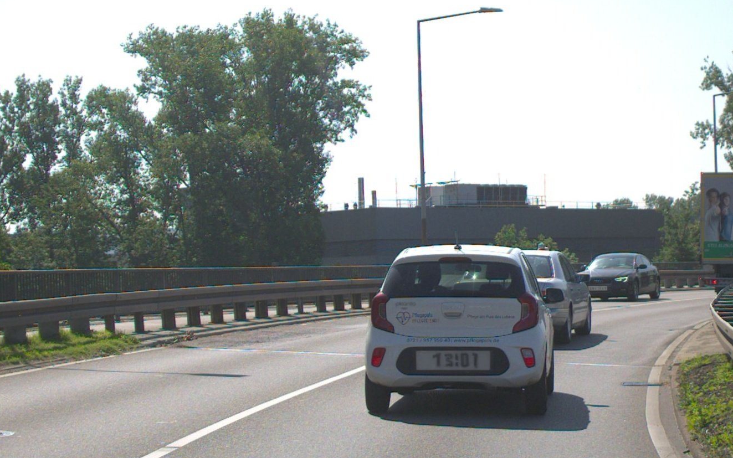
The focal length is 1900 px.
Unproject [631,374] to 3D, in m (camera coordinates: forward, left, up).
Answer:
(21.41, -2.99, -1.63)

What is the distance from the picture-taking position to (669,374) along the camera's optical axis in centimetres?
2129

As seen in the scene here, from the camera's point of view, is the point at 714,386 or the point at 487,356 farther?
the point at 714,386

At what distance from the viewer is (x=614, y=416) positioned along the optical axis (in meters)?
16.2

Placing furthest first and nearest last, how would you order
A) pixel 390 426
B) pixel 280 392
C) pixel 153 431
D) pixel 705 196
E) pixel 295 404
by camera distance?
pixel 705 196 > pixel 280 392 > pixel 295 404 > pixel 390 426 > pixel 153 431

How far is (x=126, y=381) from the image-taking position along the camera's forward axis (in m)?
19.8

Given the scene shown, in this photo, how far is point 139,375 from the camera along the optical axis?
67.2ft

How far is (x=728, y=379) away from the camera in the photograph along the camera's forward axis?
689 inches

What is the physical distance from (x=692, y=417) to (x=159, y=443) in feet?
15.5

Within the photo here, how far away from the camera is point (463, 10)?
5752 cm

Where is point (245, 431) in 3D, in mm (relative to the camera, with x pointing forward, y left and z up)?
(14634, 935, -1549)

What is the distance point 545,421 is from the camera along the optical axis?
15773mm

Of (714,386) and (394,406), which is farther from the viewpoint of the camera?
(714,386)

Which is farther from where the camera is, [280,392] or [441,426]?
[280,392]

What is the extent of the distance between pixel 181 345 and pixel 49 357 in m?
4.20

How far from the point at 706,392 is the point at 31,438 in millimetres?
6070

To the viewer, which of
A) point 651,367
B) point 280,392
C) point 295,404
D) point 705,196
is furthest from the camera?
point 705,196

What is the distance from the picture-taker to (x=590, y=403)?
17642mm

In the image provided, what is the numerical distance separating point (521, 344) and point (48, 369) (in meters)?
7.19

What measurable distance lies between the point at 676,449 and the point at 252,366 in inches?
354

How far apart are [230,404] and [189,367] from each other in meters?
4.78

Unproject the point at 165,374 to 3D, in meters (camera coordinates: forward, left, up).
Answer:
(20.60, 2.18, -1.57)

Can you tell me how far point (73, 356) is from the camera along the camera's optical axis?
76.6 feet
